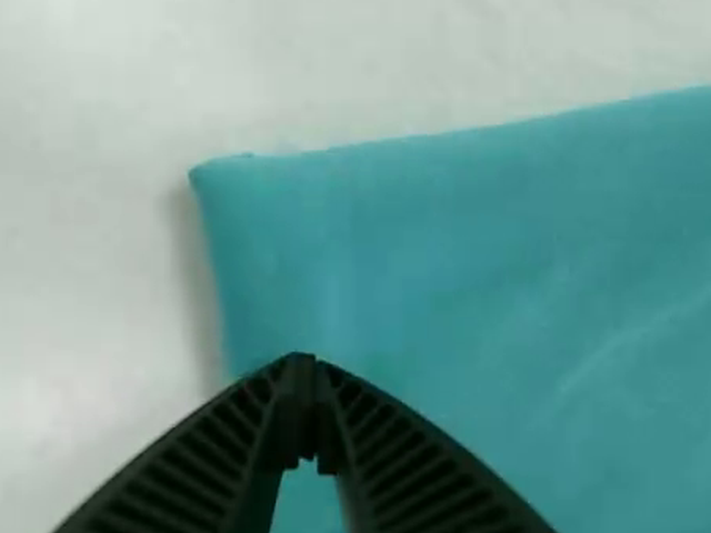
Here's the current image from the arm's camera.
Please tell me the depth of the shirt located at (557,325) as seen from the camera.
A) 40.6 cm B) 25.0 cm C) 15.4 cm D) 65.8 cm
C
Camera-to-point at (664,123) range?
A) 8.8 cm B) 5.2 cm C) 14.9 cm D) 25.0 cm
C
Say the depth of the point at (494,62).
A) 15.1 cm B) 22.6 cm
A
